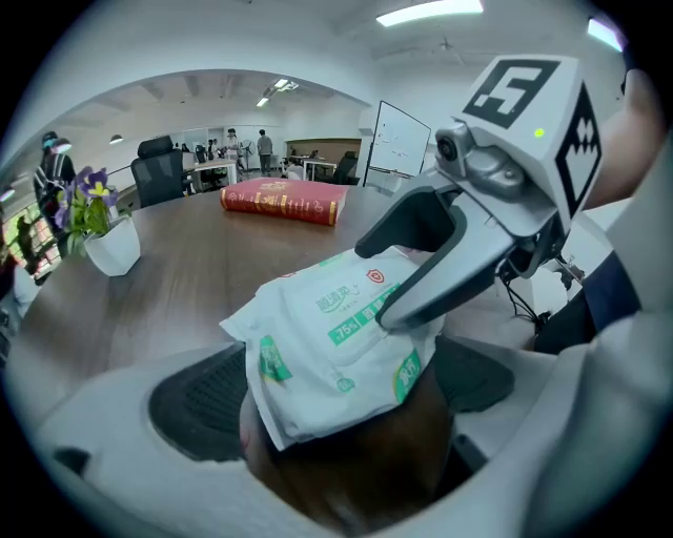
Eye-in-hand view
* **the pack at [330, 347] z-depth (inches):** 3.7
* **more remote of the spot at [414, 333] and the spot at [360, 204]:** spot at [360, 204]
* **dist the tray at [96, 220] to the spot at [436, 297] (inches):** no tray in view
